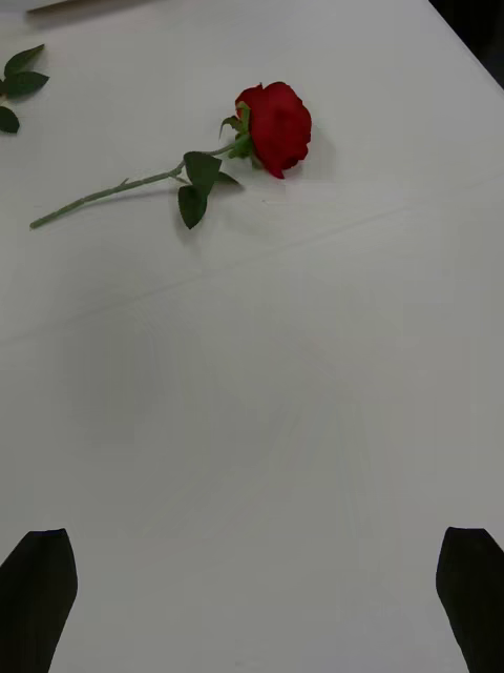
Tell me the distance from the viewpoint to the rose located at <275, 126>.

40.1 centimeters

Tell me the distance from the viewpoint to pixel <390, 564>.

30.8 centimeters

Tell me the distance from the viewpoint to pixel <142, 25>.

54.9 centimeters

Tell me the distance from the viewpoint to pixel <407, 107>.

47.1 centimeters

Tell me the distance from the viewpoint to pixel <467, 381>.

35.4 centimeters

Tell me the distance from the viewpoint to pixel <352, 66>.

50.0 centimeters

